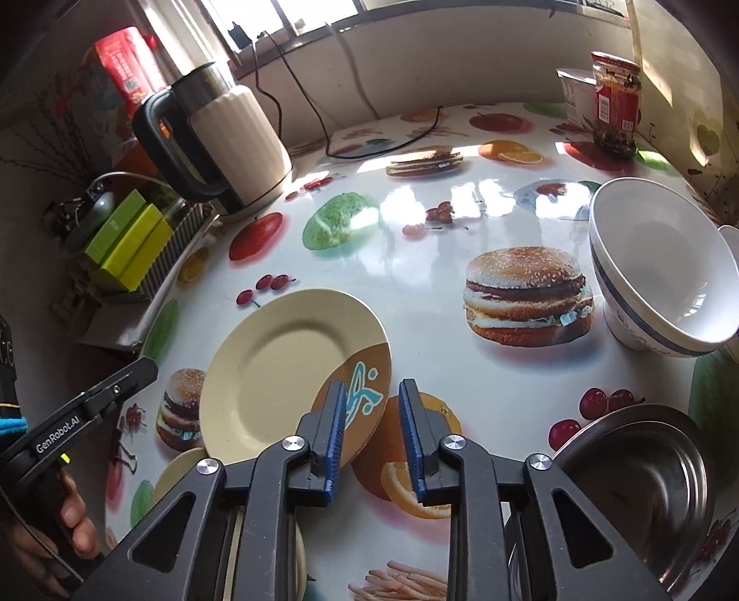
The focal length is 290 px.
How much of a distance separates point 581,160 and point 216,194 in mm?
446

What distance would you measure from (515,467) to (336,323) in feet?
0.469

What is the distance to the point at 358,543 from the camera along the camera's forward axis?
11.9 centimetres

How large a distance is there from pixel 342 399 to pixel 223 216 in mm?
389

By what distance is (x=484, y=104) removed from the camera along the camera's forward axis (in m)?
0.368

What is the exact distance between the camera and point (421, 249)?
218mm

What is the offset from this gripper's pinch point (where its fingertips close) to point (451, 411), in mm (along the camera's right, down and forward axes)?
(45, 17, 17)

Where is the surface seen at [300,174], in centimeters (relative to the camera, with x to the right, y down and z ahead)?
(-10.5, -21.2, 38.8)

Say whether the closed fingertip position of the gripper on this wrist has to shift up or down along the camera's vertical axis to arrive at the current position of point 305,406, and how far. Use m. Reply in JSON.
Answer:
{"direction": "down", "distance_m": 0.020}

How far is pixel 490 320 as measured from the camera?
167 mm

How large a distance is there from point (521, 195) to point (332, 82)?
0.436 meters

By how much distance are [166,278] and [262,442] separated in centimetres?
38.4

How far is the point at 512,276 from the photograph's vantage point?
0.584ft

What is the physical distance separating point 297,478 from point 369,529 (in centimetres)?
9.3

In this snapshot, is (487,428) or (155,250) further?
(155,250)

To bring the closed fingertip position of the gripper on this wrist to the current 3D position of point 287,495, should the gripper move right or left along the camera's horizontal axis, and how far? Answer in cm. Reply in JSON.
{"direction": "left", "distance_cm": 2.2}

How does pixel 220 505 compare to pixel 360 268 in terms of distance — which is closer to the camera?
pixel 220 505

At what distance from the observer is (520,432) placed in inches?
4.95

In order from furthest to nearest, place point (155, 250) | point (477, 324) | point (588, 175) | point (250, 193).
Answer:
point (155, 250) → point (250, 193) → point (588, 175) → point (477, 324)

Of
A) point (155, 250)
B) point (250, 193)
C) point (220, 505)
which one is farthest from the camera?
point (155, 250)

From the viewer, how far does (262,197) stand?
353 mm

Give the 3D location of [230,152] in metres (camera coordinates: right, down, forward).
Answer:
(-0.179, -0.209, 0.292)

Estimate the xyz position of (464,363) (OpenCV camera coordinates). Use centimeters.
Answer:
(5.6, 2.9, 15.9)

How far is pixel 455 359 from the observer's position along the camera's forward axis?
0.531 feet

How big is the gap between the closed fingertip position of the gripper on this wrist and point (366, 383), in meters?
0.024

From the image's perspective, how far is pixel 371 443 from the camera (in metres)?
0.151
